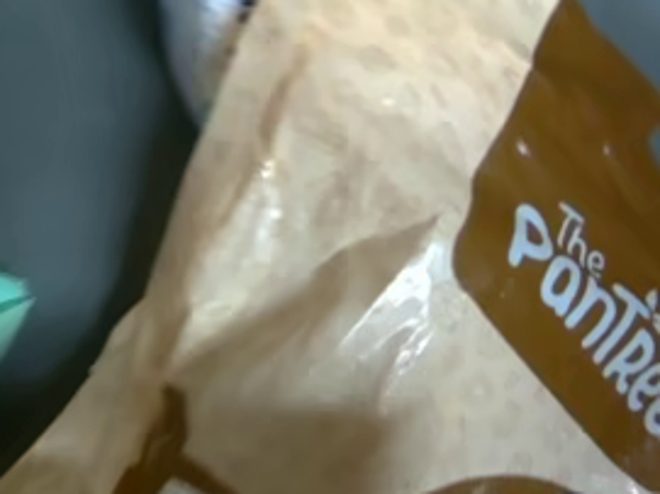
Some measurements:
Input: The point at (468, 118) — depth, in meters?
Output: 0.132 meters or so.
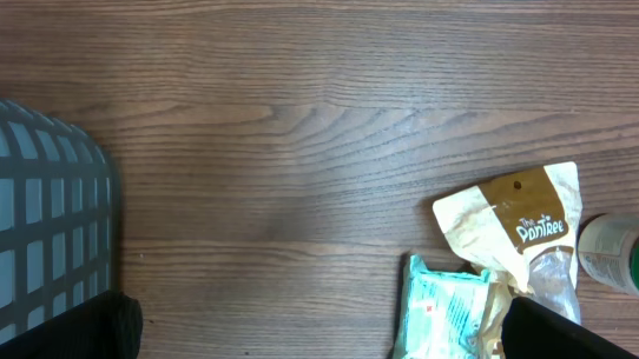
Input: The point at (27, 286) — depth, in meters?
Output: 0.196 meters or so.
